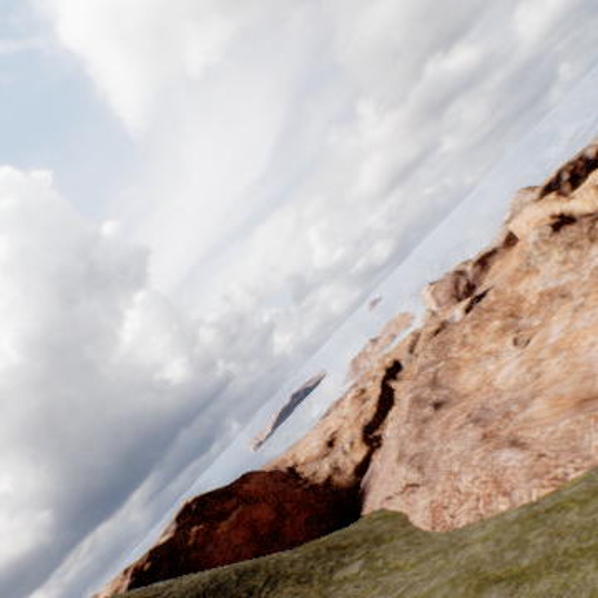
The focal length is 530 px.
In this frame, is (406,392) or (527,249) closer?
(406,392)

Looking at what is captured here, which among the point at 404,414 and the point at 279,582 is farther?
the point at 404,414

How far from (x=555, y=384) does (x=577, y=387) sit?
5.16 feet

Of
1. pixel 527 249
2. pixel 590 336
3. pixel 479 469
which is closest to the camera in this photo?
pixel 479 469

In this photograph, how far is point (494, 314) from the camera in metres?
41.3

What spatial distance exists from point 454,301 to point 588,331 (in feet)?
194

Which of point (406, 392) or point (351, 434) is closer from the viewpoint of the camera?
point (406, 392)

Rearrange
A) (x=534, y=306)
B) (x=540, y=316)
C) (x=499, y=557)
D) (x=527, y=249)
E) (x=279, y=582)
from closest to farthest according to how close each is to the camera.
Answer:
(x=499, y=557)
(x=279, y=582)
(x=540, y=316)
(x=534, y=306)
(x=527, y=249)

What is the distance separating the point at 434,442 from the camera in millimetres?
26368

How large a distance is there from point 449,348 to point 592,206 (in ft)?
111

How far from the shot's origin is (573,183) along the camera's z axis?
8079 cm

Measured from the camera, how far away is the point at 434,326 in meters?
52.0

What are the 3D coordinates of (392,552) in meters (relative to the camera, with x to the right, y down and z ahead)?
(3.51, 9.52, 18.97)

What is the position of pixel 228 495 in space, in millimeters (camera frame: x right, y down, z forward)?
(-5332, 14926, 37906)

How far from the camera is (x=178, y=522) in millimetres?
34456

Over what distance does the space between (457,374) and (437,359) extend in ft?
17.3

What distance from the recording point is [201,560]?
31658mm

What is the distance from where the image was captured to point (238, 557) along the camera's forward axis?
32541mm

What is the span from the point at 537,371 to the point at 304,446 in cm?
4380

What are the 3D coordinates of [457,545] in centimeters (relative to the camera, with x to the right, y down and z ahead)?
(478, 750, 1552)

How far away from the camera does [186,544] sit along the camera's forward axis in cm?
3273

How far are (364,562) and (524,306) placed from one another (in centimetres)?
2471

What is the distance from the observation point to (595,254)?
36.0 m
